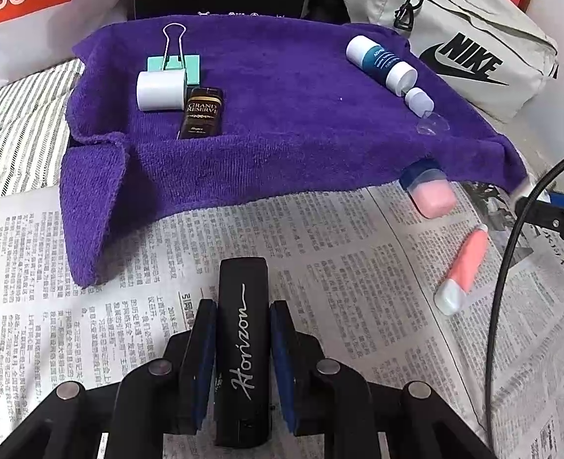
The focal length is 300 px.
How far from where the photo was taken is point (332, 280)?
0.478 ft

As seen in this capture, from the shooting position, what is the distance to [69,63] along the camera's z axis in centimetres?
22.0

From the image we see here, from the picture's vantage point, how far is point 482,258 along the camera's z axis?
180 millimetres

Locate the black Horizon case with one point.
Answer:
(243,349)

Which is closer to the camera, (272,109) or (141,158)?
(141,158)

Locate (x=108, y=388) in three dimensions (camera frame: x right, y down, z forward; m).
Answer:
(-0.048, 0.046, 0.067)

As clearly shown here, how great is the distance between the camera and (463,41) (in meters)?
0.28

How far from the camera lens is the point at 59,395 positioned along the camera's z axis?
54mm

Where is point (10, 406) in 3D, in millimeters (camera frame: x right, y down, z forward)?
(-112, 77, 72)

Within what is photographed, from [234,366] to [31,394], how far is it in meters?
0.09

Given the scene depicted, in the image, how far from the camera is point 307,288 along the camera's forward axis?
14.0cm

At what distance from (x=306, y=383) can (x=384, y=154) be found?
13.5 cm

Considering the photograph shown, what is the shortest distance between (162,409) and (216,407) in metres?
0.04

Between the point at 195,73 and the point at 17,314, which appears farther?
the point at 195,73

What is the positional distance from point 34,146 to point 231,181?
0.15 m

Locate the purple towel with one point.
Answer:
(286, 127)

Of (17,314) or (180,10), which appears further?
(180,10)

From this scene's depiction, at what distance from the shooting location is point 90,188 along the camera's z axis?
10.5 cm

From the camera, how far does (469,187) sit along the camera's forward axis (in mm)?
222
